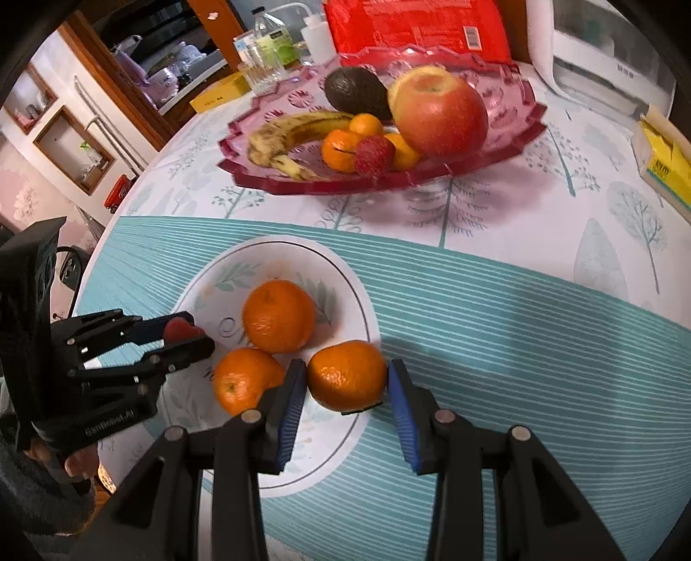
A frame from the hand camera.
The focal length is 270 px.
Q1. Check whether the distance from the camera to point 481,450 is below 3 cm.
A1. No.

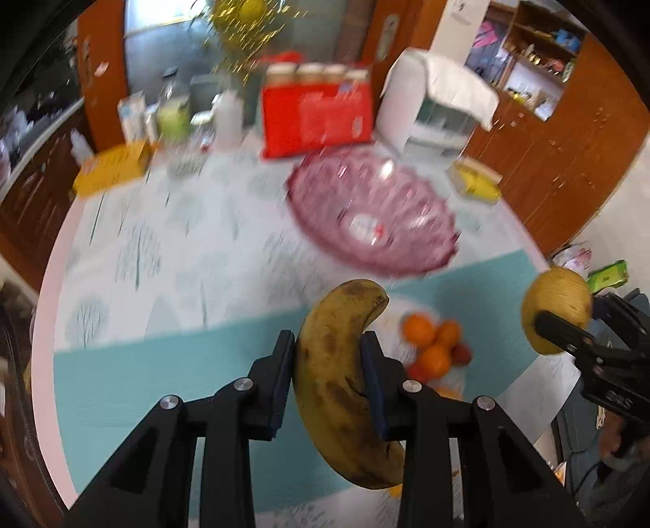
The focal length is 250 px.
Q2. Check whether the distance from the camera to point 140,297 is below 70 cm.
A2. Yes.

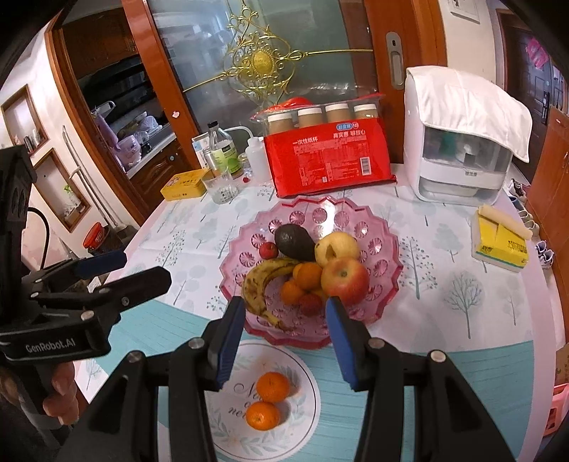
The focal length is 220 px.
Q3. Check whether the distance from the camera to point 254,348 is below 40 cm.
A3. Yes.

